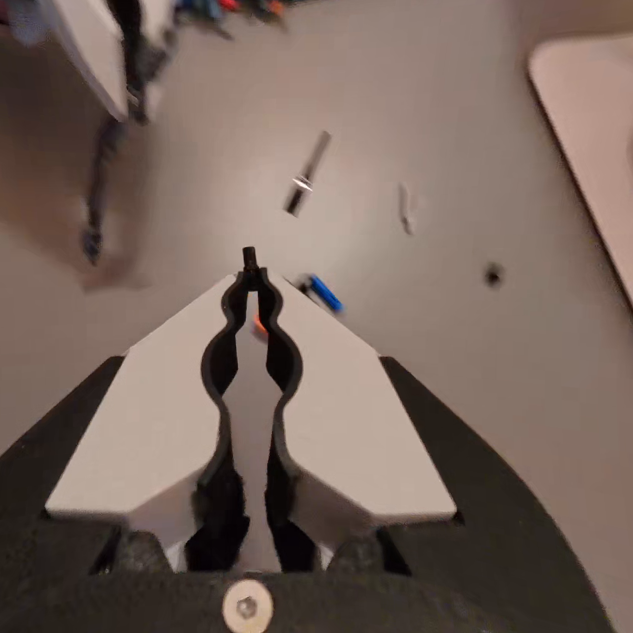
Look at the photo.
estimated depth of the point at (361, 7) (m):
0.302
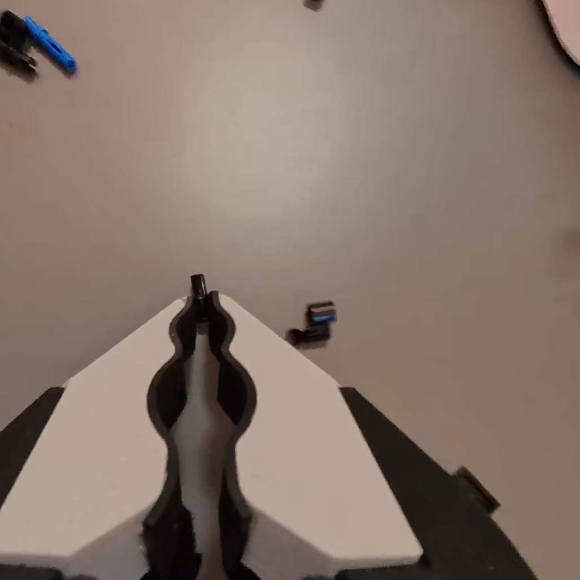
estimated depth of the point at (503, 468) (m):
0.160
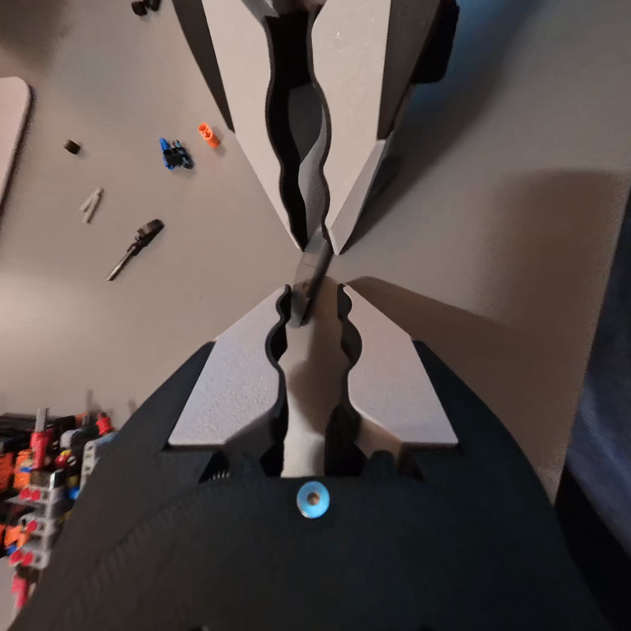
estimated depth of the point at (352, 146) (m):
0.102
